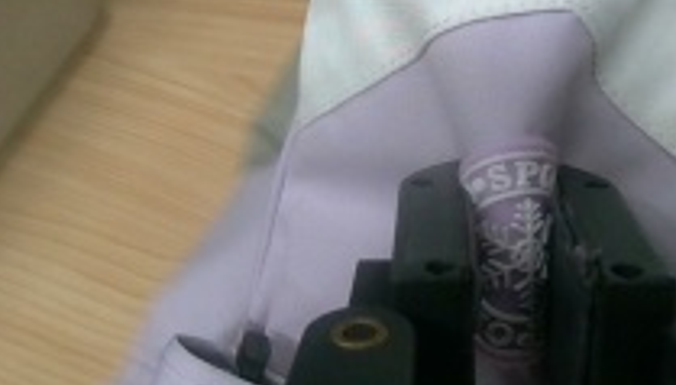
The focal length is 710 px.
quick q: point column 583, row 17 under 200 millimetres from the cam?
yes

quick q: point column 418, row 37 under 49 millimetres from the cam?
no

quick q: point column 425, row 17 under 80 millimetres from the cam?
no

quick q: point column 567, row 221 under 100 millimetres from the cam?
yes

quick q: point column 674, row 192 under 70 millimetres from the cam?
no

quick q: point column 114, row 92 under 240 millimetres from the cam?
no

